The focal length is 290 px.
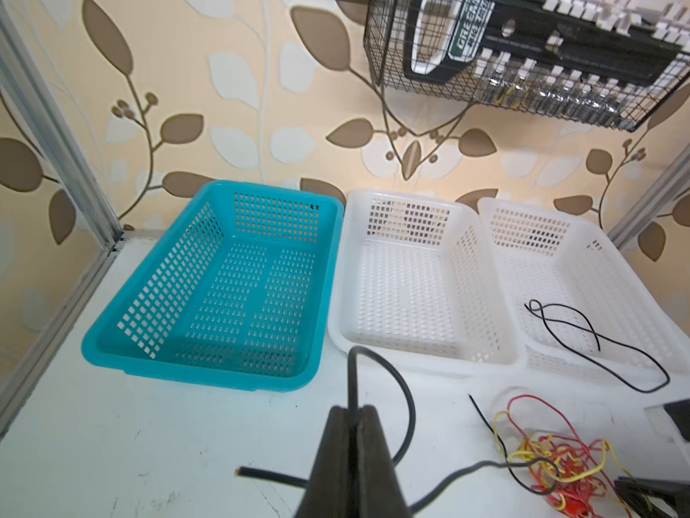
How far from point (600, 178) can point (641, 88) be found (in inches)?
13.97

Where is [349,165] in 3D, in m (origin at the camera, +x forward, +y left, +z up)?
(0.553, -0.011, 0.167)

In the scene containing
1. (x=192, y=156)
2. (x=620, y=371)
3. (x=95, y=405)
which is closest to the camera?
(x=620, y=371)

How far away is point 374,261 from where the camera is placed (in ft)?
1.929

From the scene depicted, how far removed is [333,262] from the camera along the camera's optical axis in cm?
43.6

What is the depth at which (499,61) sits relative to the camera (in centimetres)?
31.9

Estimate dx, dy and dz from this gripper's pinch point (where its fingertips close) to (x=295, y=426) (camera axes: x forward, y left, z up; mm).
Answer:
(286, 66, -154)

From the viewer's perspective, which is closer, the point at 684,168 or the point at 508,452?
the point at 508,452

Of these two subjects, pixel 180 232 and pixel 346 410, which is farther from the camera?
pixel 180 232

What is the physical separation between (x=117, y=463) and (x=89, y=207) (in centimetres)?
42.8

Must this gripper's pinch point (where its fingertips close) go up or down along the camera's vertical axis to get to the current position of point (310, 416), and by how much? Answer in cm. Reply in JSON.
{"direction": "down", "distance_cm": 14.7}

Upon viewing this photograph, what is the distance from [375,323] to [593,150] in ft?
1.823

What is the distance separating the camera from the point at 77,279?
0.543 metres

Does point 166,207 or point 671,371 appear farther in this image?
point 166,207

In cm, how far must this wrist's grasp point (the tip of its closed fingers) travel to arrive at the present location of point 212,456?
34.8

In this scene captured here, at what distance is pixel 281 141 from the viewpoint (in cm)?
51.5

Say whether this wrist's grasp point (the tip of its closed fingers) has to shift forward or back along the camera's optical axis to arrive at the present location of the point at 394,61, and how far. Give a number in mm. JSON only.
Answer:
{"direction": "forward", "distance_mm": 228}

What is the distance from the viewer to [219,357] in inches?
16.88

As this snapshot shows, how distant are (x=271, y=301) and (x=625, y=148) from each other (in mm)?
758

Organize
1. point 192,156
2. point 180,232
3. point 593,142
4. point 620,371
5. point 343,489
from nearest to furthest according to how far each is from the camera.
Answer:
point 343,489
point 620,371
point 180,232
point 192,156
point 593,142

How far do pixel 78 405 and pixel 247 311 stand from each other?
0.226 metres

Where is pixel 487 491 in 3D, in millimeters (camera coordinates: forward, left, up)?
(351, -176, -268)

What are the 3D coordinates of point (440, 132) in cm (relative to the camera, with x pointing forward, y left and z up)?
(52.4, -17.7, 21.6)

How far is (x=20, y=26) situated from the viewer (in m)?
0.394

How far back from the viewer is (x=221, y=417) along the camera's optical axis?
38.0 cm

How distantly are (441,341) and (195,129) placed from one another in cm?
53.0

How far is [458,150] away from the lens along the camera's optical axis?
549 mm
